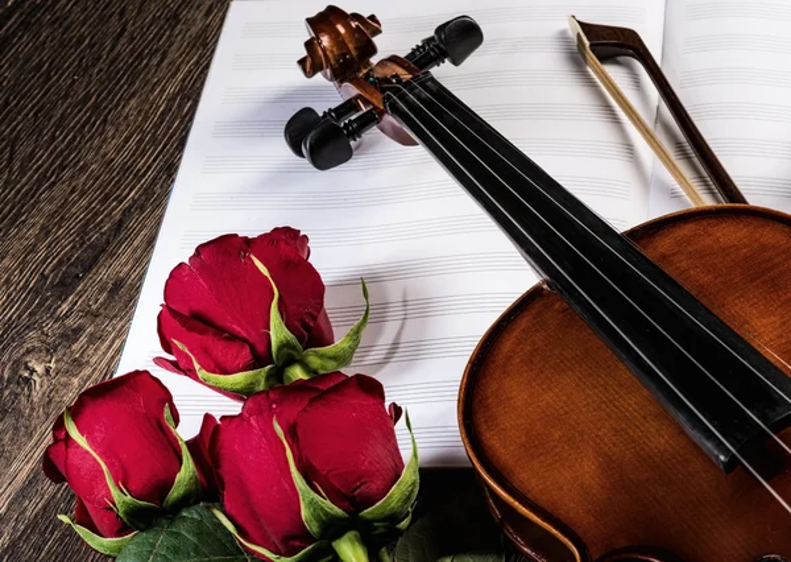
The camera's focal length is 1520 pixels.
- The rose bud seen at (x=249, y=314) is how far from the black tuning peg seen at (x=335, y=140)?
(a) 8 cm
(b) 17 cm
(c) 26 cm
(d) 12 cm
- b
- Which is at a greater distance from the camera, the rose bud seen at (x=249, y=314) or the tuning peg seen at (x=313, y=122)?
(a) the rose bud
(b) the tuning peg
- b
- In this picture, how far from the camera is the surface at (x=497, y=288)?
(a) 74 cm
(b) 33 cm
(c) 15 cm
- a
- In this image, is the violin bow over 180 cm away from the camera?
(a) No
(b) Yes
- a
